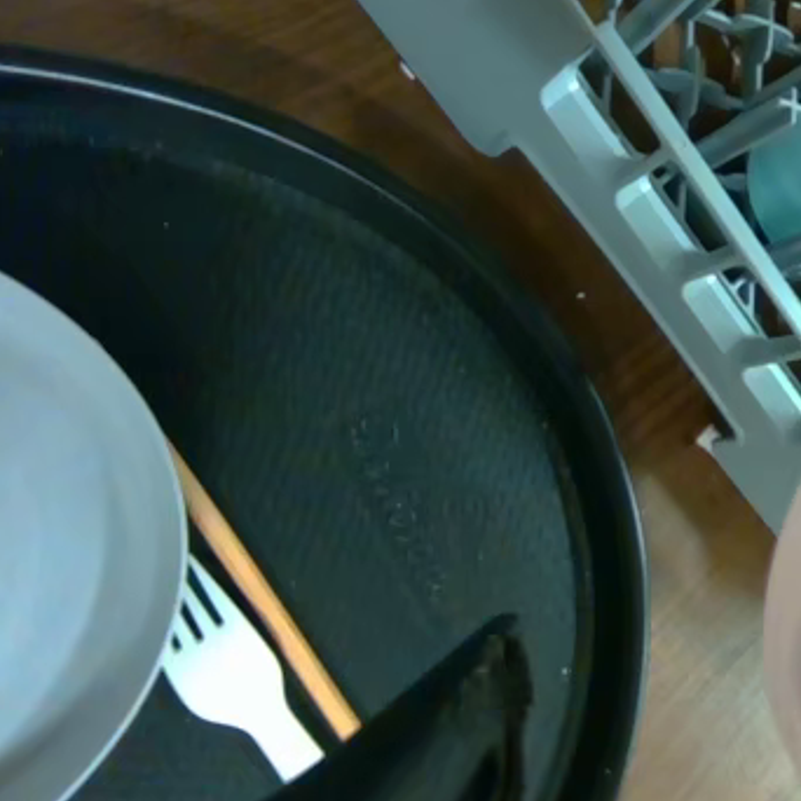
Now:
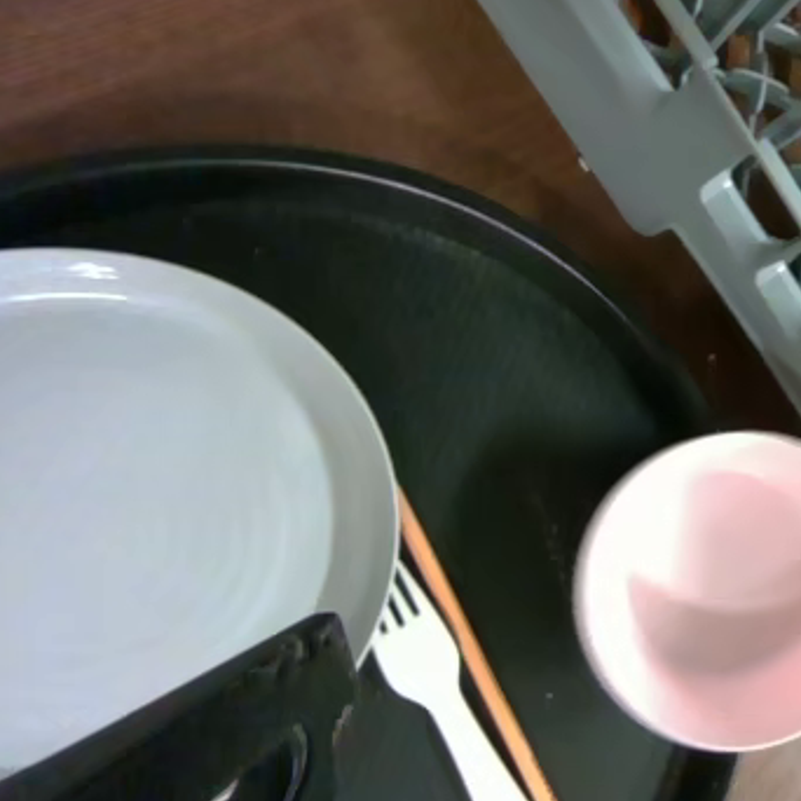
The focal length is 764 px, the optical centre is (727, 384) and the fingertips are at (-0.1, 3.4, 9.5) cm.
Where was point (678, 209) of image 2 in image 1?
[519, 120]
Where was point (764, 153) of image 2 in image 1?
[608, 43]
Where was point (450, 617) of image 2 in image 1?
[267, 618]
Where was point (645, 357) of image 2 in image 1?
[495, 298]
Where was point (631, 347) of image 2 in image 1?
[475, 287]
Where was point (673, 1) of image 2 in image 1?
out of view
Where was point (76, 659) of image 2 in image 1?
out of view
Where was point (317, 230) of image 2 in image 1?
[57, 155]
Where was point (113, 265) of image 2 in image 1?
out of view
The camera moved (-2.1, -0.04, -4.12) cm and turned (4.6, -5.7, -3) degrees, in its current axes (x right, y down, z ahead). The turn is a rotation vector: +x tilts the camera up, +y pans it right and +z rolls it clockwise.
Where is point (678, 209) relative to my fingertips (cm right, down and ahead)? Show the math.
Same point in image 1: (519, 120)
Lens distortion: small
Corrected for the turn = (519, 120) rotated by (-4.6, 5.7, 3) degrees = (614, 184)
Parallax in x = 614 − 678 = -64 px
Pixels from centre = 614 − 727 = -113 px
Depth = (focal length × move right − pixels from centre × move ahead) ÷ parallax = (764 × (-2.1) − (-113) × (-4.12)) ÷ (-64) = (-1604.4 − 465.56) ÷ (-64) = -2069.96 ÷ (-64) = 32.3 cm
Right of the camera = (x − centre x) × depth ÷ focal length = (678 − 727) × 32.3 ÷ 764 = -2.1 cm
Down from the camera = (y − centre y) × depth ÷ focal length = (209 − 384) × 32.3 ÷ 764 = -7.4 cm
Offset = (right, down, depth) − fingertips = (-2.1, -7.4, 32.3) − (-0.1, 3.4, 9.5) = (-2.0, -10.8, 22.8) cm
Between the fingers? no
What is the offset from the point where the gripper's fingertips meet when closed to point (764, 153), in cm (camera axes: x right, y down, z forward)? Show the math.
Same point in image 1: (608, 43)
Lens distortion: small
Corrected for the turn = (608, 43) rotated by (-4.6, 5.7, 3) degrees = (703, 113)
Parallax in x = 703 − 764 = -61 px
Pixels from centre = 703 − 727 = -24 px
Depth = (focal length × move right − pixels from centre × move ahead) ÷ parallax = (764 × (-2.1) − (-24) × (-4.12)) ÷ (-61) = (-1604.4 − 98.88) ÷ (-61) = -1703.28 ÷ (-61) = 27.9 cm
Right of the camera = (x − centre x) × depth ÷ focal length = (764 − 727) × 27.9 ÷ 764 = 1.4 cm
Down from the camera = (y − centre y) × depth ÷ focal length = (153 − 384) × 27.9 ÷ 764 = -8.4 cm
Offset = (right, down, depth) − fingertips = (1.4, -8.4, 27.9) − (-0.1, 3.4, 9.5) = (1.5, -11.8, 18.4) cm
Between the fingers? no
